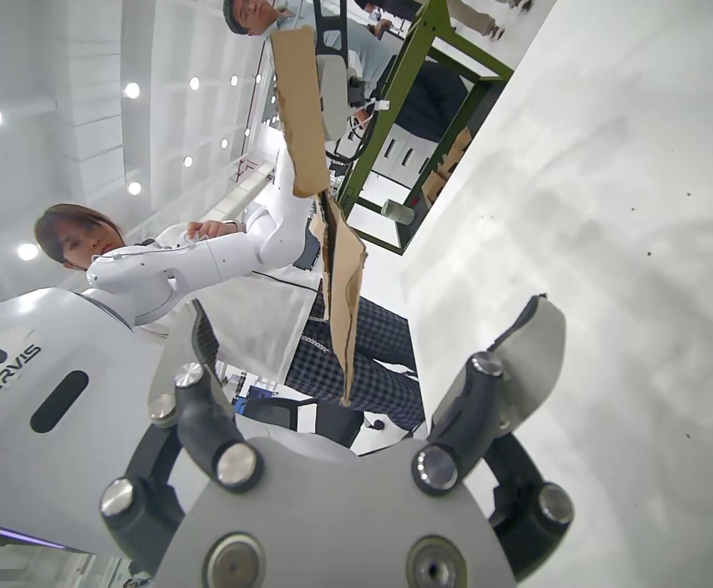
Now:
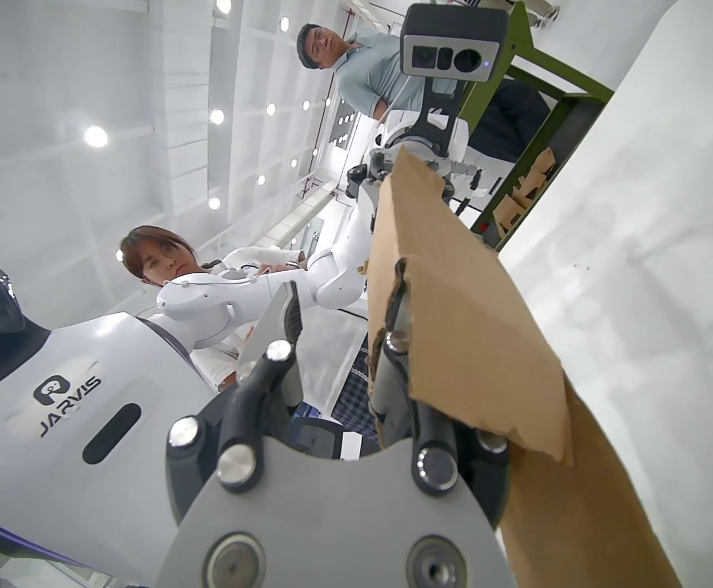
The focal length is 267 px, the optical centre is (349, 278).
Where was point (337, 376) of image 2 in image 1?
[288, 344]
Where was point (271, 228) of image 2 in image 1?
[203, 214]
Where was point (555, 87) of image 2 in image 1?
[471, 70]
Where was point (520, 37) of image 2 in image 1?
[439, 18]
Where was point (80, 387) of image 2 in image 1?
[19, 356]
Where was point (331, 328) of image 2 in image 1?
[278, 300]
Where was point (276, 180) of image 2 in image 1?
[205, 162]
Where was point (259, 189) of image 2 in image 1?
[187, 171]
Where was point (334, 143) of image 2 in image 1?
[267, 123]
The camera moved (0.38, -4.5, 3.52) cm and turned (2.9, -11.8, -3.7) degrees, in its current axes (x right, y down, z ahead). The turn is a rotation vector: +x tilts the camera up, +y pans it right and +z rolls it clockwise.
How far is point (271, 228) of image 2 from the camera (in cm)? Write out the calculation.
In image 1: (203, 214)
Lens distortion: small
Without the rotation = (203, 214) rotated by (-2.9, 11.8, 3.7) degrees = (273, 226)
Parallax in x = 273 - 271 = 2 px, too small to triangulate
Estimated depth ≈ 627.7 cm
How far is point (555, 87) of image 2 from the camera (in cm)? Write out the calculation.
In image 1: (471, 70)
Lens distortion: too large to triangulate
Estimated depth ≈ 69.1 cm
